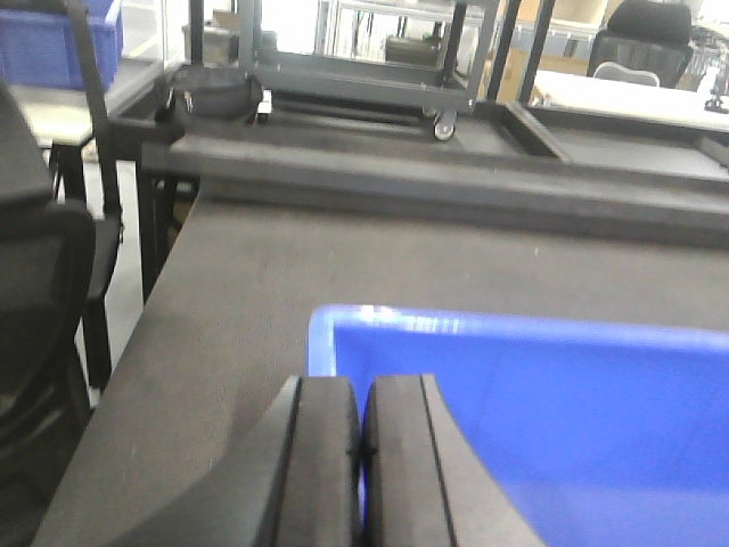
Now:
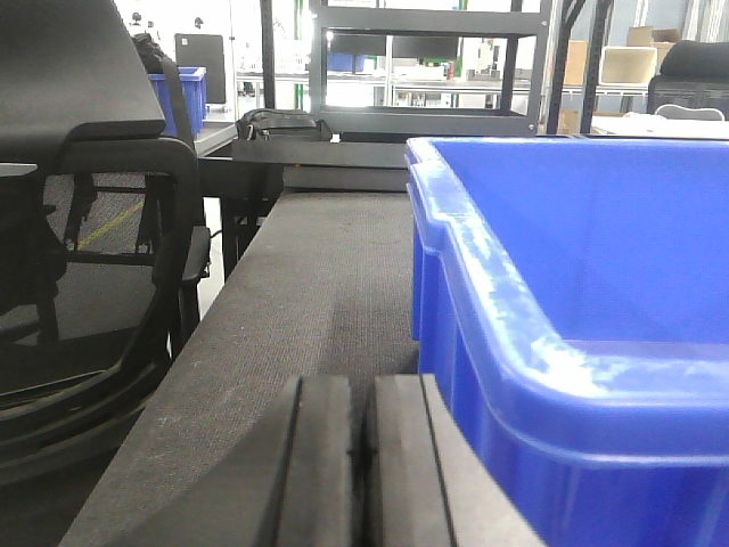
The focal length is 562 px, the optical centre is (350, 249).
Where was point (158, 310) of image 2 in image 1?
[54, 349]
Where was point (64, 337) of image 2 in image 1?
out of view
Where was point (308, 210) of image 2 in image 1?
[223, 236]
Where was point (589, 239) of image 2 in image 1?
[483, 409]
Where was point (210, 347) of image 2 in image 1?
[95, 485]
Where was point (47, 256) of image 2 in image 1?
out of view
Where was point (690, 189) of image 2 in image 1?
[582, 376]
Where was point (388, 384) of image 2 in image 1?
on the gripper
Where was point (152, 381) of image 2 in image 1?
[50, 404]
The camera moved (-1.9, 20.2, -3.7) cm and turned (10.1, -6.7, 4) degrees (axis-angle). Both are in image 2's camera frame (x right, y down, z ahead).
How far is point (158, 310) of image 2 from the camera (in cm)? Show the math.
In image 1: (54, 349)
Lens distortion: small
With the camera's turn undone = (54, 349) rotated by (-10.1, 6.7, -4) degrees = (132, 466)
Disparity in y = 466 - 310 = 156 px
Pixels from centre = 466 - 249 = 217 px
Depth = (focal length · move down - pixels from centre · move ahead) / disparity = (562 · 20.2 - 217 · (-3.7)) / 156 = (11352.4 - (-802.9)) / 156 = 12155.3 / 156 = 77.9 cm
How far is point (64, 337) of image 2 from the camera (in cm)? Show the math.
In image 1: out of view, so can't triangulate
Estimated depth ≈ 75.1 cm
